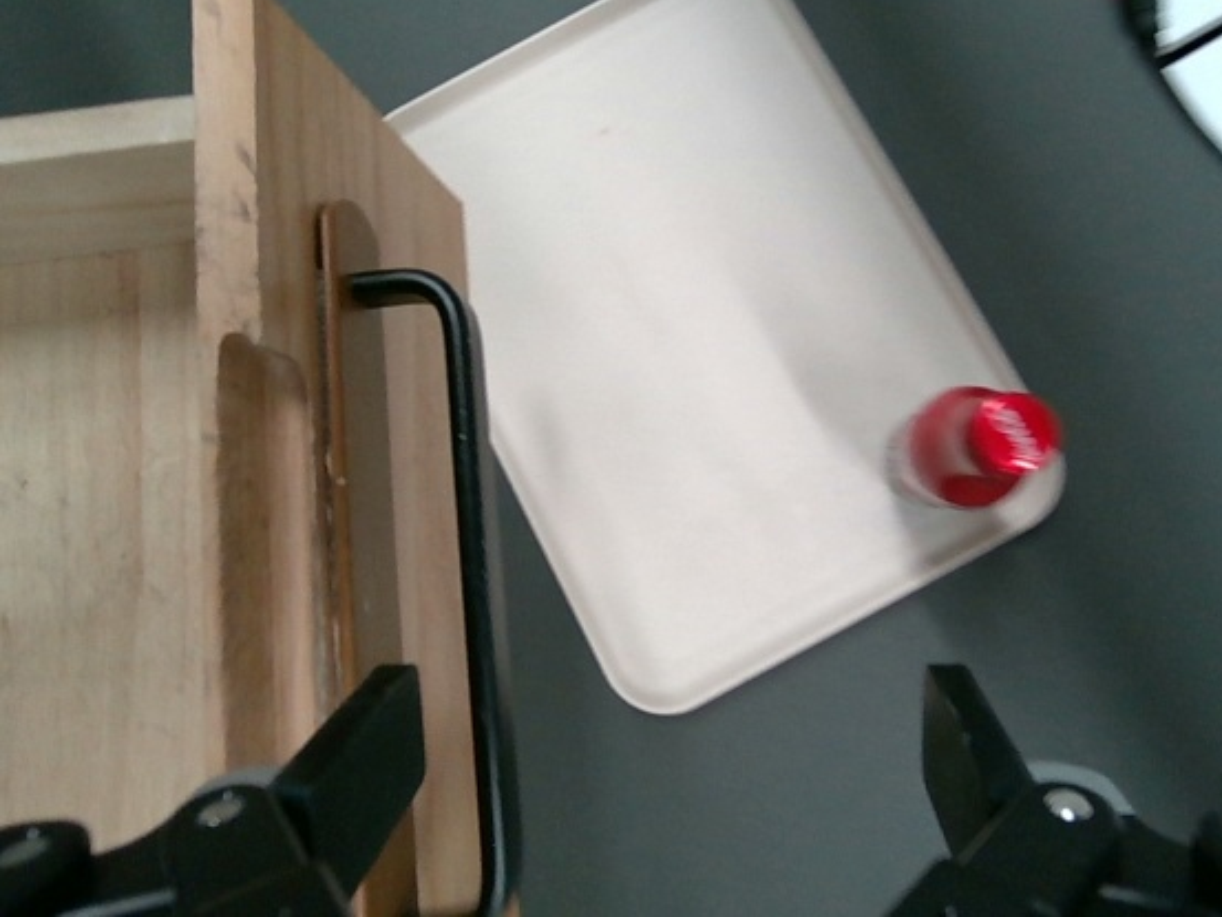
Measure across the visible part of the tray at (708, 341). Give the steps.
Real span ≈ 38.7 cm
Opposite edges: (550, 26), (865, 614)
Span in the image = √((865 - 550)² + (614 - 26)²) = 667 px
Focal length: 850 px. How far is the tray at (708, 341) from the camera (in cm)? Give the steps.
Depth = focal length × real span / span in the image = 850 × 38.7 / 667 = 49.3 cm
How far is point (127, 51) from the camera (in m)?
0.532
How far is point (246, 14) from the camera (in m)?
0.166
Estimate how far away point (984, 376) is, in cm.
46.8
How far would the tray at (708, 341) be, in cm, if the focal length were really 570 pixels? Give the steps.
Depth = focal length × real span / span in the image = 570 × 38.7 / 667 = 33.1 cm
